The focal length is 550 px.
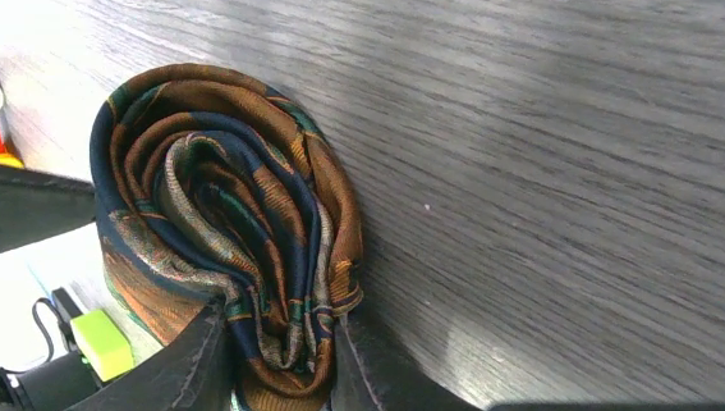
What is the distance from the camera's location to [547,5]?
97mm

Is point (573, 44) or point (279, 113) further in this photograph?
point (279, 113)

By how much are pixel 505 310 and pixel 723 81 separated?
5.9cm

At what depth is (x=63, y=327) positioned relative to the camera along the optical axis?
46.8cm

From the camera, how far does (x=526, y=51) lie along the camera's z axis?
102 mm

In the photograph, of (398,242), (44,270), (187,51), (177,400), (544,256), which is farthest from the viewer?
(44,270)

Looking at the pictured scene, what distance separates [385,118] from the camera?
0.13m

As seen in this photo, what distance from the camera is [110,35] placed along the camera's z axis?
22.4cm

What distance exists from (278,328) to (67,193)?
7.9cm

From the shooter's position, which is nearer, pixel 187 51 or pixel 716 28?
pixel 716 28

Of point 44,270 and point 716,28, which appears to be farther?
point 44,270

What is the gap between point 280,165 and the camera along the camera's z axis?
0.14 meters

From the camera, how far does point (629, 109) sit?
93 millimetres

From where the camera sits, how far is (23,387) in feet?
1.25

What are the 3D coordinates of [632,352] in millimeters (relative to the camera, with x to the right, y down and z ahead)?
(49, 27, 105)

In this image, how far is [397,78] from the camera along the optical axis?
0.12 m

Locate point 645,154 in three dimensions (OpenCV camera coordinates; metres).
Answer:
(0.044, -0.008, 0.093)

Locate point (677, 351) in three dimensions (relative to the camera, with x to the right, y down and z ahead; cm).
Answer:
(5.3, 2.5, 9.9)

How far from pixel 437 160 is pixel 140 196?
0.228 feet

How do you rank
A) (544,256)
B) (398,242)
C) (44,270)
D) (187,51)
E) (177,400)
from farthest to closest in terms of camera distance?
(44,270)
(187,51)
(398,242)
(544,256)
(177,400)

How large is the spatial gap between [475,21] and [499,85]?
0.01m

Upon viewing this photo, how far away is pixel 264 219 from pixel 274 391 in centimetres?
4.3

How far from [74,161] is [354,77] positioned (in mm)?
257
